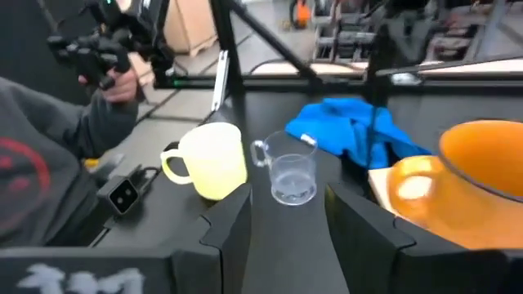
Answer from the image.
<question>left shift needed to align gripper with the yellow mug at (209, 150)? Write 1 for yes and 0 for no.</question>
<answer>1</answer>
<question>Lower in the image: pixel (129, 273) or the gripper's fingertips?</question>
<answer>Pixel (129, 273).</answer>
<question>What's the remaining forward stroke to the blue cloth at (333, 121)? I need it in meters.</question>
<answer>Approximately 0.401 meters.</answer>
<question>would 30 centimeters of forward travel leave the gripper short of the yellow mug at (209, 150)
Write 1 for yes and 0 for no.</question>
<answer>0</answer>
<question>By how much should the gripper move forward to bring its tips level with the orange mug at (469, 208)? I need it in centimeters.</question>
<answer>Approximately 8.0 centimeters.</answer>
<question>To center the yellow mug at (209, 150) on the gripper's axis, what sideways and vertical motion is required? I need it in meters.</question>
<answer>0.083 meters to the left; 0.073 meters down.</answer>
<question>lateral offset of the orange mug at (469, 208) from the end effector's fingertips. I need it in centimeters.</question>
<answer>15.2 centimeters to the right.</answer>
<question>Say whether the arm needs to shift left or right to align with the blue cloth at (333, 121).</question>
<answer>Right.</answer>
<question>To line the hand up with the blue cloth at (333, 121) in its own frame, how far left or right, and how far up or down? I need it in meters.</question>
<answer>0.124 meters to the right; 0.077 meters down.</answer>
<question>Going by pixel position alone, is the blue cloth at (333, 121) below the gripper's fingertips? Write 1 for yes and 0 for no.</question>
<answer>0.</answer>
